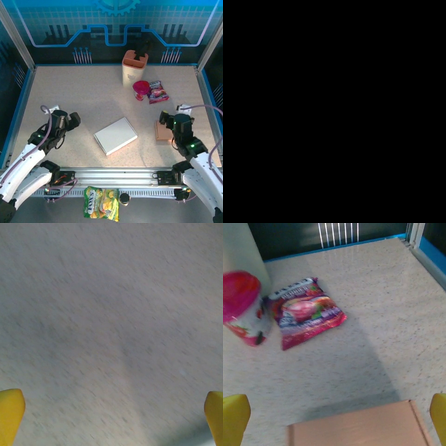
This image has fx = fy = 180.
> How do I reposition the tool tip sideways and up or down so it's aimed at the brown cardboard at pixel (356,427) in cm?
right by 2.1 and down by 10.8
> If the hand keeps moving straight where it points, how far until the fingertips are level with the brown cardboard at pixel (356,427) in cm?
6.8
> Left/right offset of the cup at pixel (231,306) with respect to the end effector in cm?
left by 14.8
